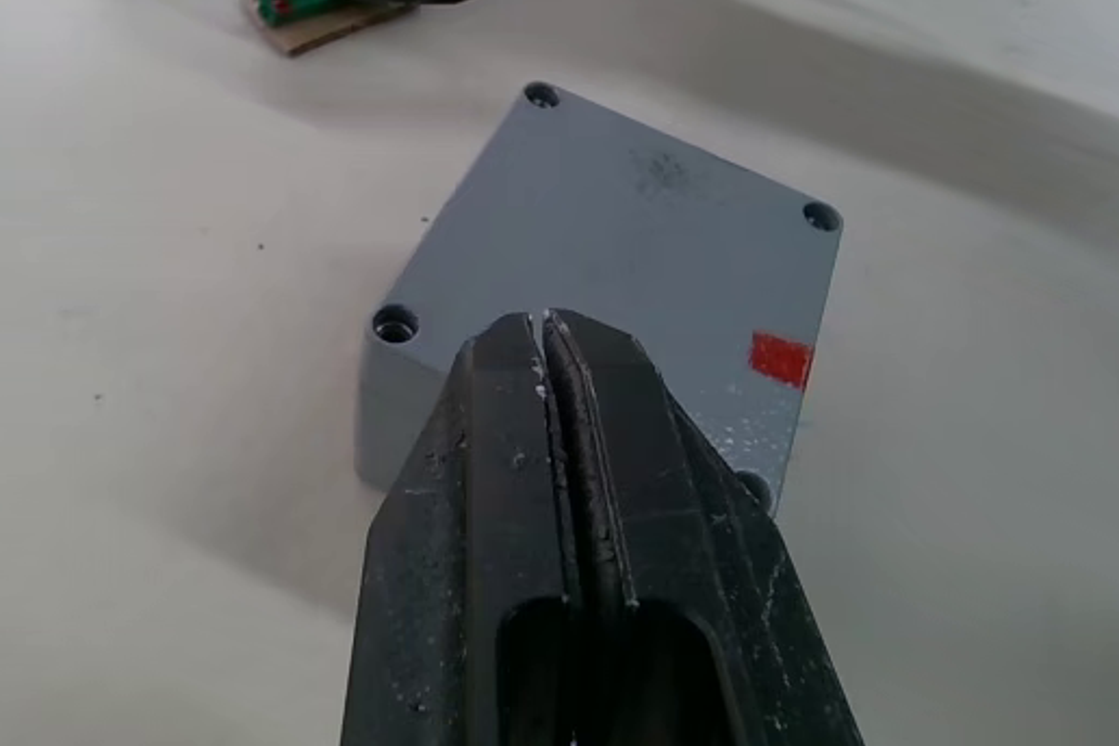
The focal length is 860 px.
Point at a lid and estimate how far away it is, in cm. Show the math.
Pixel: (632, 241)
Opposite edges: (402, 272), (809, 371)
Size in pixels = sqrt((809 - 402)**2 + (371 - 272)**2) = 419 px
True size ~ 7.4 cm
Distance from the camera = focal length * true size / size in pixels = 860 * 7.4 / 419 = 15.2 cm
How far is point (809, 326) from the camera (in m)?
0.158
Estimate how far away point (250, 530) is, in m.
0.173
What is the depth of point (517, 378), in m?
0.077
